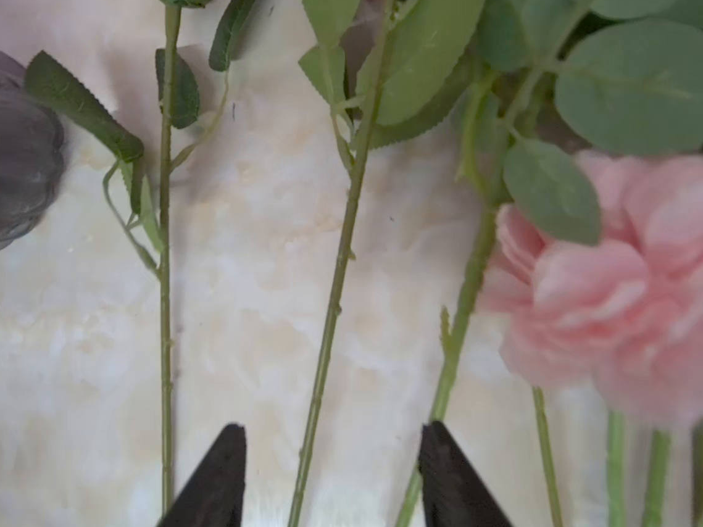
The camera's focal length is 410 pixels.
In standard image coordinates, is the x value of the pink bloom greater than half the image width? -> yes
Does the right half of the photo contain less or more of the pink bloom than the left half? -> more
